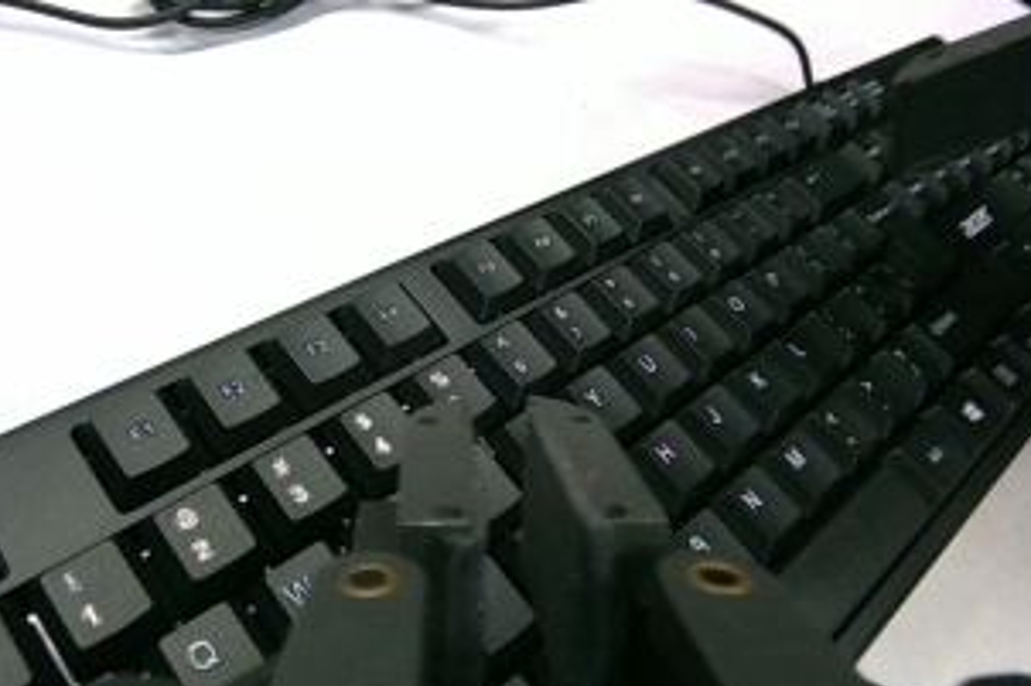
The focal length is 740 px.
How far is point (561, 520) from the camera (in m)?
0.09
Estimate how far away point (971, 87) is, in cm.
16.2
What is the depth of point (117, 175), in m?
0.19
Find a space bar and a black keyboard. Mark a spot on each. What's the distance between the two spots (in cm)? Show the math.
Space bar: at (851, 554), depth ≈ 16.0 cm
Black keyboard: at (759, 298), depth ≈ 19.6 cm
Gap in the image plane ≈ 6.1 cm
Depth gap = 19.6 − 16.0 = 3.6 cm
Total distance = √(gap in the image plane² + depth gap²) = √(6.1² + 3.6²) = 7.1 cm
